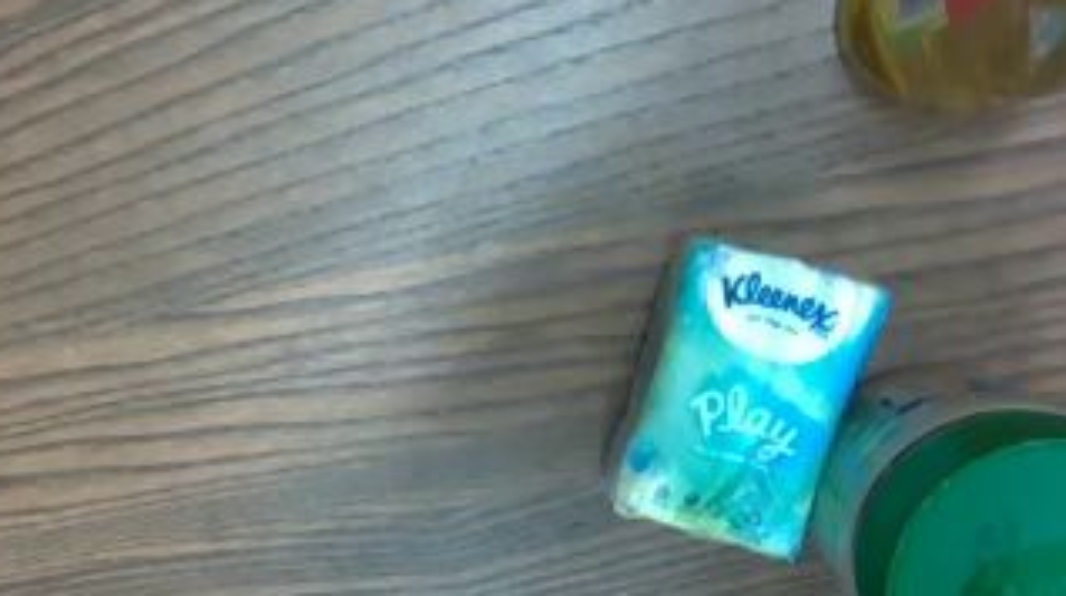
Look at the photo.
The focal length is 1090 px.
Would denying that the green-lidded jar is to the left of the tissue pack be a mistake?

no

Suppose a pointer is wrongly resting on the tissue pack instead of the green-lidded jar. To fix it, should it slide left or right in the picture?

right

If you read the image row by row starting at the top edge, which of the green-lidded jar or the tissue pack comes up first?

the tissue pack

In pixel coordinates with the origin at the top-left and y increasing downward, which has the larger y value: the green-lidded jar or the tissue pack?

the green-lidded jar

